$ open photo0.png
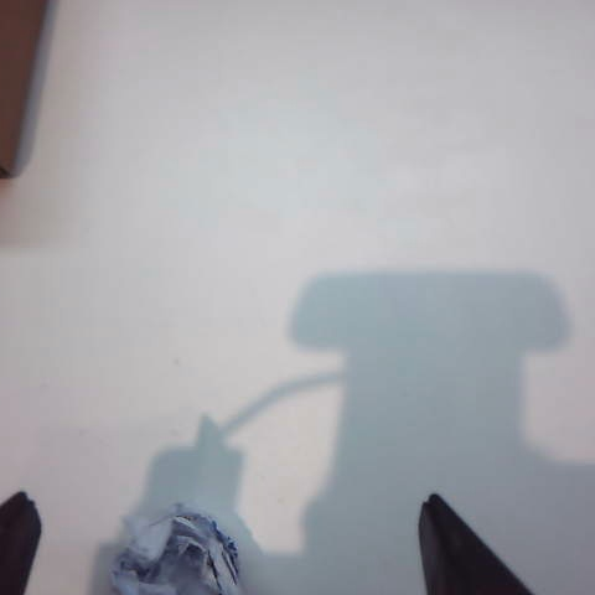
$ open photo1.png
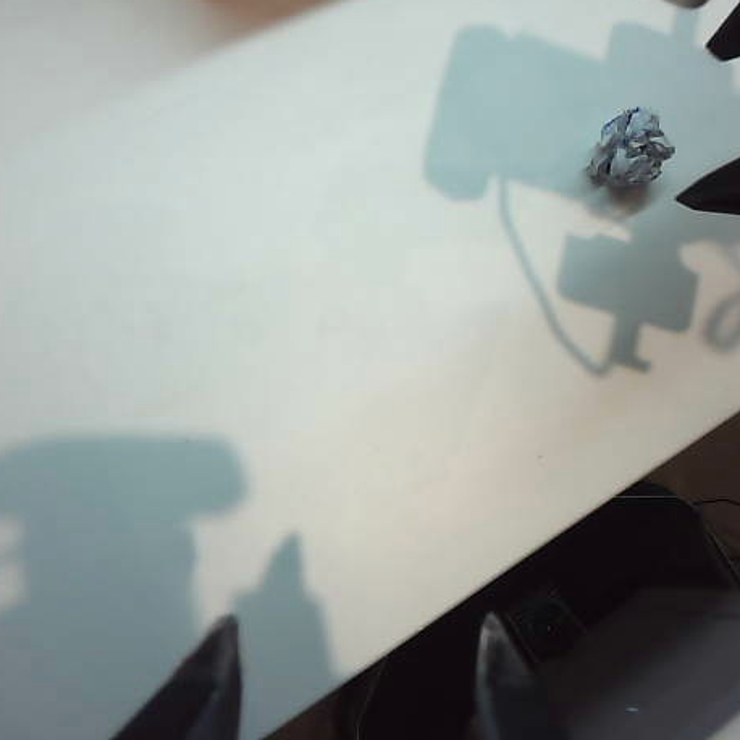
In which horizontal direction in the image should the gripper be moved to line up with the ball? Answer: right
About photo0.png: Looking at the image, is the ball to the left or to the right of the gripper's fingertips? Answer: left
